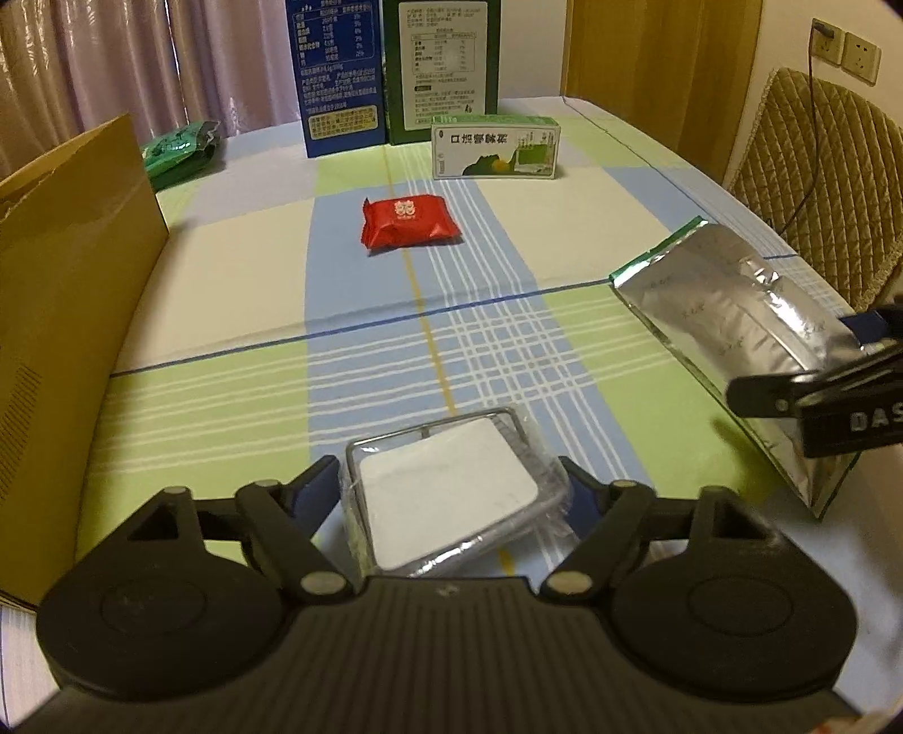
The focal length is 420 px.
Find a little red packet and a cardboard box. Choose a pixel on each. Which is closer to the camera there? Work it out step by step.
Little red packet: at (409, 220), depth ≈ 26.6 cm
Cardboard box: at (440, 44), depth ≈ 32.7 cm
Compare the depths: 26.6 < 32.7
Answer: little red packet
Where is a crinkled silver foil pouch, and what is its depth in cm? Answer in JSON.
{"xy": [704, 291], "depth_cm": 18.8}
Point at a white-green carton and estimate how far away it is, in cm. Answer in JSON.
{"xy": [481, 146], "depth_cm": 32.1}
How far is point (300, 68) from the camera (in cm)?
31.4
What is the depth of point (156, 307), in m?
0.242
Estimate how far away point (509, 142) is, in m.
0.319
